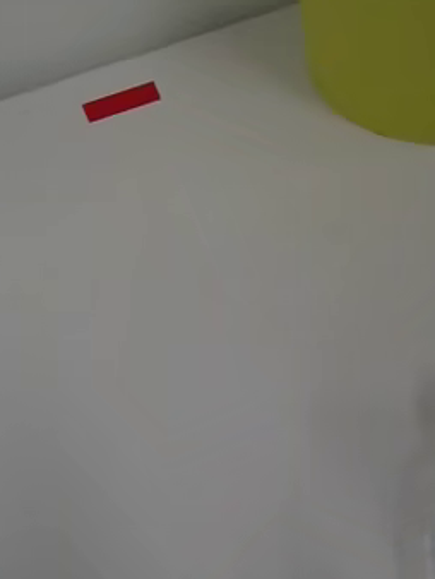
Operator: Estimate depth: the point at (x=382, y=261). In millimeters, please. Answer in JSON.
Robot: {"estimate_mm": 329}
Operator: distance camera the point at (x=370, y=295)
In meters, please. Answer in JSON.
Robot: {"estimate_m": 0.318}
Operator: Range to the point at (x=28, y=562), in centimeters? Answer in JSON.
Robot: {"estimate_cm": 25.8}
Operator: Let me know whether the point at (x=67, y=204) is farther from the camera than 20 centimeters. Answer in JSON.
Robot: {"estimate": true}
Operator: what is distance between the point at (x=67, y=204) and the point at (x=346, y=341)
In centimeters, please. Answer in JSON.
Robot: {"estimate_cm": 17.5}
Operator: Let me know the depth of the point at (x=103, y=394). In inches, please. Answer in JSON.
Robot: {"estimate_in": 12.0}
